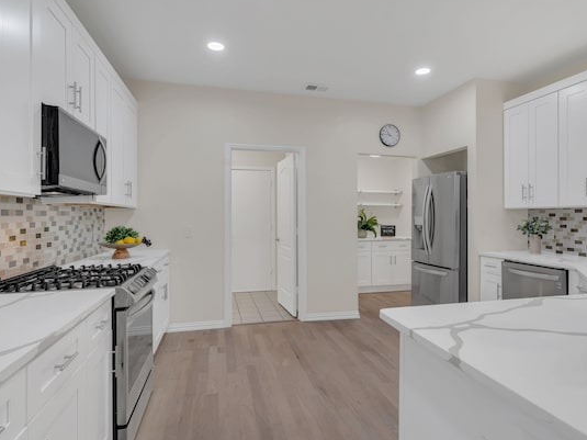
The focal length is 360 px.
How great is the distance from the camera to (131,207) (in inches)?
143

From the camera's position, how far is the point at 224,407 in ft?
7.78

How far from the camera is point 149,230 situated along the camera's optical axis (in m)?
3.82

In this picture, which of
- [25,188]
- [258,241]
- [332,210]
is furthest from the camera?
[258,241]

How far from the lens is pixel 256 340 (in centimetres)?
360

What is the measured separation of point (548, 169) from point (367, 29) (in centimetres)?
212

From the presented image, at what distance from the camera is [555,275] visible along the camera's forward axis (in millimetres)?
2794

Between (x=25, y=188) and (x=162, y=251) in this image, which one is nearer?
(x=25, y=188)

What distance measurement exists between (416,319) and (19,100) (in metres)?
1.85

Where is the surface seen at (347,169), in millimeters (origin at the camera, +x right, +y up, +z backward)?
(662, 616, -4369)

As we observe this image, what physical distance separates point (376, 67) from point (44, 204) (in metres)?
2.97

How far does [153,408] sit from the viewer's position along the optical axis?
93.2 inches

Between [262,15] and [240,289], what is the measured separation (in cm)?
415

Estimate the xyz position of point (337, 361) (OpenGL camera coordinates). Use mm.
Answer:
(379, -1211, -3067)

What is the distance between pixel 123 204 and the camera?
3.21 meters

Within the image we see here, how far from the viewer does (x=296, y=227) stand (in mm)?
4323

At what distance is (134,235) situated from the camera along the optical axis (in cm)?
339

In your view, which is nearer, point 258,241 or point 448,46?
point 448,46

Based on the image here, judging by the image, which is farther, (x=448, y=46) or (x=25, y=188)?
(x=448, y=46)

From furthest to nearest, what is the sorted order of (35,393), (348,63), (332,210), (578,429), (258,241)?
(258,241), (332,210), (348,63), (35,393), (578,429)

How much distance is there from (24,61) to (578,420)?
2.23 metres

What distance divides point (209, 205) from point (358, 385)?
2.38 m

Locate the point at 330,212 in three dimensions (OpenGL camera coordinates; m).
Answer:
(0.45, 0.09, -4.32)
